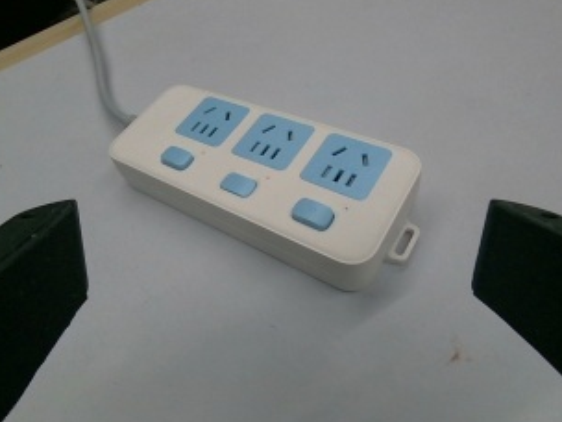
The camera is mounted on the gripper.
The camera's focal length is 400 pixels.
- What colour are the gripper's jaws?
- The gripper's jaws are black.
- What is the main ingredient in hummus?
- Chickpeas
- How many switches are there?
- There are three switches.
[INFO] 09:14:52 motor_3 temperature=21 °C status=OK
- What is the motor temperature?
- The motor temperature is 21 °C.
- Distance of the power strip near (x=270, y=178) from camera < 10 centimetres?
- No
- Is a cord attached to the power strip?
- Yes, a cord is attached to it.
